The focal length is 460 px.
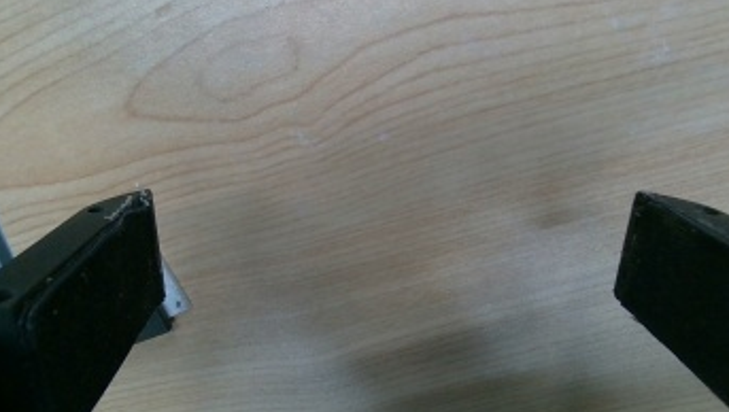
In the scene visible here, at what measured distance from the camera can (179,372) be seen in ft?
0.417

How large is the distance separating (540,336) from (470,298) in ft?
0.068

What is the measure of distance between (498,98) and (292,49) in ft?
0.160

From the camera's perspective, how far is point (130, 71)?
108mm

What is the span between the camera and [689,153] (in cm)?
10.9

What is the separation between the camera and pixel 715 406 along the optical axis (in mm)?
124

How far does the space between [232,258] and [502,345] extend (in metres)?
0.073

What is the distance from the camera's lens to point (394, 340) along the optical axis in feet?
0.402

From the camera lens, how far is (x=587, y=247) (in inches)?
4.51

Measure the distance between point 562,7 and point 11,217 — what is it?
14.6cm

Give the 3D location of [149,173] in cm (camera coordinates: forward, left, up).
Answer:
(11.4, 5.4, 0.8)

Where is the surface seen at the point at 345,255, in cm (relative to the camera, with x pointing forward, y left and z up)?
(11.7, 0.5, -1.3)

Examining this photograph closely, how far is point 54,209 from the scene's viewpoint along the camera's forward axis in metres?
0.117

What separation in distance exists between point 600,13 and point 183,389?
14.2 centimetres

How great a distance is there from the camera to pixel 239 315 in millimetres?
122

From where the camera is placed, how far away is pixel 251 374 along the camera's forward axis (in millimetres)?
126

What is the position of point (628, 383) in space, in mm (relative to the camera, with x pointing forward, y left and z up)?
(123, -68, -46)

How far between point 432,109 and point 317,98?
27mm
